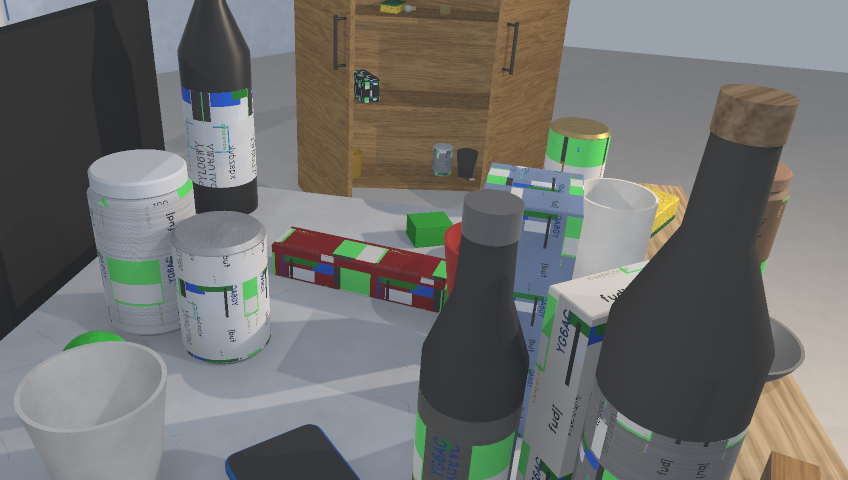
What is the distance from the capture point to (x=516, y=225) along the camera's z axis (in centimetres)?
33.7

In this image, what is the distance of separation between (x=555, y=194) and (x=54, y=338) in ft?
1.44

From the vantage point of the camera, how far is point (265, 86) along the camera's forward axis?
3583 mm

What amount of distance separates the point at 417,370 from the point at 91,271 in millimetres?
351

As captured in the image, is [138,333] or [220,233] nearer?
[220,233]

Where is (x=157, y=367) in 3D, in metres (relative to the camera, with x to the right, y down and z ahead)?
(-0.171, 0.082, 0.446)

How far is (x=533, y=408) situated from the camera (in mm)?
426

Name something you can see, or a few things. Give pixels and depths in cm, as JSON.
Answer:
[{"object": "box", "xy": [361, 268], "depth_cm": 66.9}, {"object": "mug", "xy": [612, 227], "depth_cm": 67.3}]

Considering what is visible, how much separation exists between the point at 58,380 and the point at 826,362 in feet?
6.01

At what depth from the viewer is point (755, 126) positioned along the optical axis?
271 mm

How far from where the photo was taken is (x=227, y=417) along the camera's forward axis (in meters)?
0.52

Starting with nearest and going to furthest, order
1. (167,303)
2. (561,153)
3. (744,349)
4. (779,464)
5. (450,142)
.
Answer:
(744,349) < (779,464) < (167,303) < (561,153) < (450,142)

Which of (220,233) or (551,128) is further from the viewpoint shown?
(551,128)

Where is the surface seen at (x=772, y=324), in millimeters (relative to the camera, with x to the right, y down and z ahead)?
(318, 77, 633)

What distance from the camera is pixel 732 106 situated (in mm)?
274

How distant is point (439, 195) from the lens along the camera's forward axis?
8.257ft

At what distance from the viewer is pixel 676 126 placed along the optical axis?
342.8cm

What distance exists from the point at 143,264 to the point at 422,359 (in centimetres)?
29.6
